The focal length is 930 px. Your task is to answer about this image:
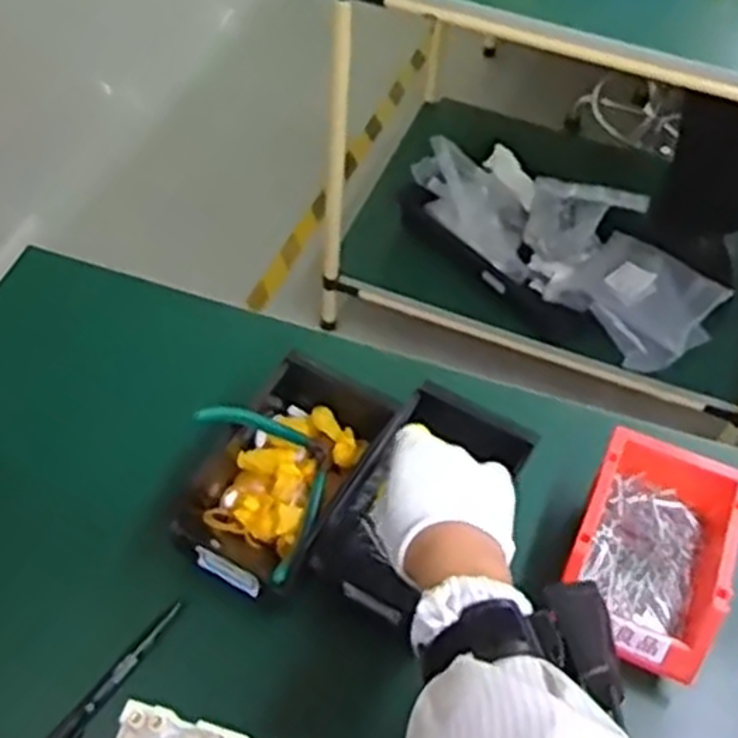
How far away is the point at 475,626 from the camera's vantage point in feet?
1.652

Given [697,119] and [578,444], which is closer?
[578,444]

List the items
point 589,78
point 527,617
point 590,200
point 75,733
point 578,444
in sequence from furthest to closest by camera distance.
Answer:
1. point 589,78
2. point 590,200
3. point 578,444
4. point 75,733
5. point 527,617

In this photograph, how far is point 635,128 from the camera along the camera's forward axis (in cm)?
246.5

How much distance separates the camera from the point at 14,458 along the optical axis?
2.765 feet

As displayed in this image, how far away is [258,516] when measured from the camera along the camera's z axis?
724 millimetres

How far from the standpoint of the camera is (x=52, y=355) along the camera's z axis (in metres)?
0.874

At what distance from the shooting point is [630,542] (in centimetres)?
71.3

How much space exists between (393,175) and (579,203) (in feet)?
1.342

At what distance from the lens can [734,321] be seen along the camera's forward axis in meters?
2.008

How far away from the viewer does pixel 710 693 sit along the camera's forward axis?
2.751ft

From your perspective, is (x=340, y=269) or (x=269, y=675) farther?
(x=340, y=269)

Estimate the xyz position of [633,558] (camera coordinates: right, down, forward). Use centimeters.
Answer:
(20.1, 14.4, 70.8)

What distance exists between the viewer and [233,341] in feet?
2.996

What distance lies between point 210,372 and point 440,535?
39.7cm

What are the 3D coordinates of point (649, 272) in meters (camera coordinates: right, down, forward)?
(0.536, -0.184, 1.768)

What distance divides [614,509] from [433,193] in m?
1.255

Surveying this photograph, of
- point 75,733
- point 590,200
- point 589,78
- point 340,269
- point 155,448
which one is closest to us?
point 75,733

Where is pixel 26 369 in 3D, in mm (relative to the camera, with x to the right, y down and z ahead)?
(-320, 1, 862)

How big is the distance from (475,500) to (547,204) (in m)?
1.238

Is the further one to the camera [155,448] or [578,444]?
[155,448]

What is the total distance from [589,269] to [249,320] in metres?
1.066

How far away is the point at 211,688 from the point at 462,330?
1269 mm
